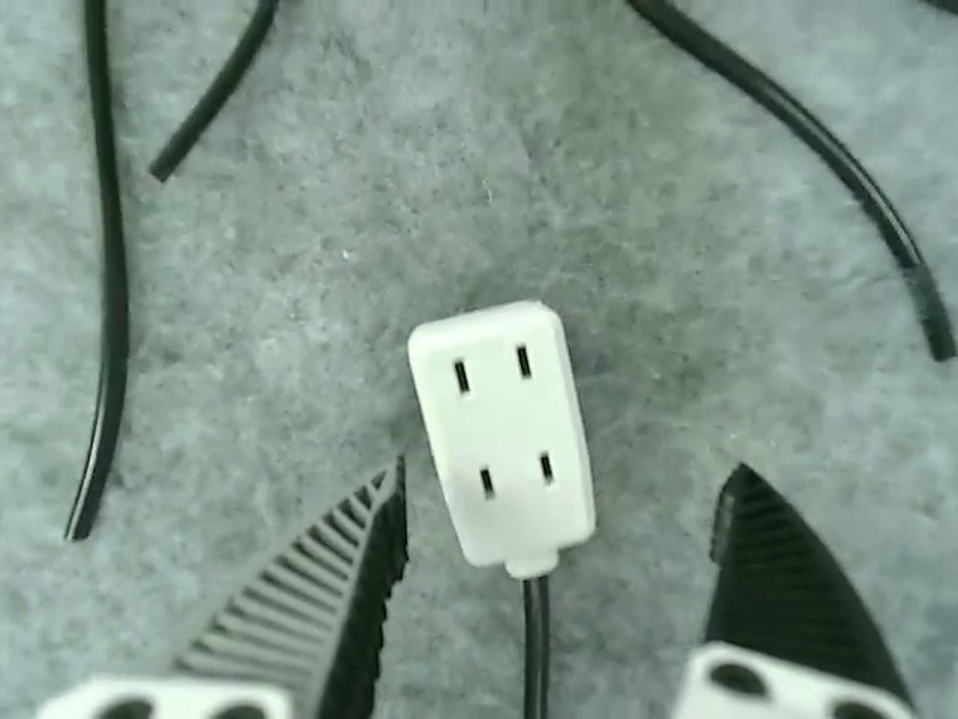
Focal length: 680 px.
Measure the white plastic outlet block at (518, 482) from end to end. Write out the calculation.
Actual span ≈ 5.3 cm
Edges: (478, 312), (540, 576)
Span in the image = √((540 − 478)² + (576 − 312)²) = 271 px
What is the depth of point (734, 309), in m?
0.141
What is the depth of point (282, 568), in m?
0.092
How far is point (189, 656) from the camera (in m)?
0.076
